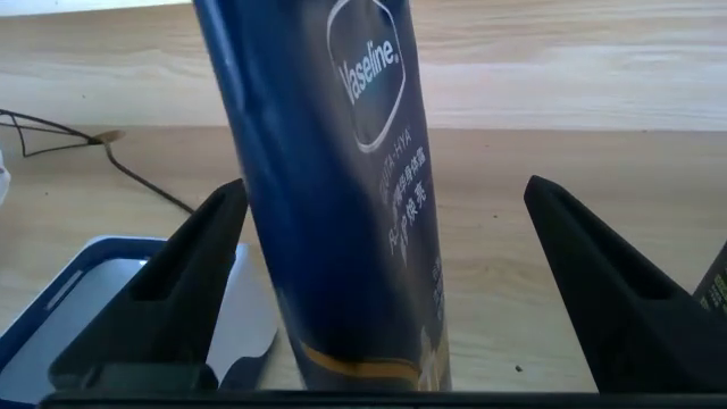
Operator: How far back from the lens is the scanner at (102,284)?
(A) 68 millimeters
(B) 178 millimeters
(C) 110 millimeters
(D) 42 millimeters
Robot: (B)
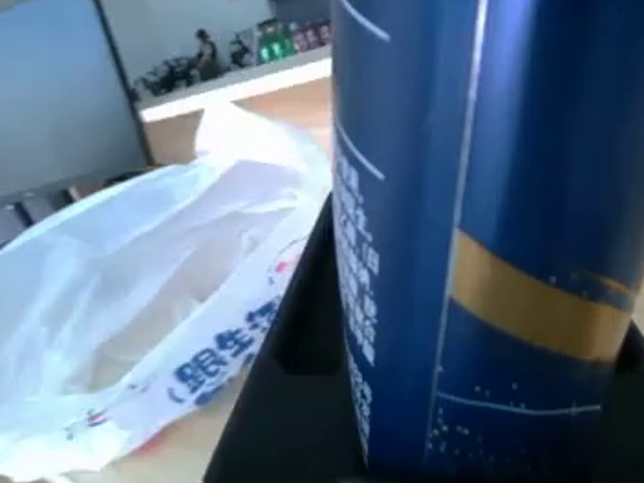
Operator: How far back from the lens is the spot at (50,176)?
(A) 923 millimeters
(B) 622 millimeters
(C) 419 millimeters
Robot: (A)
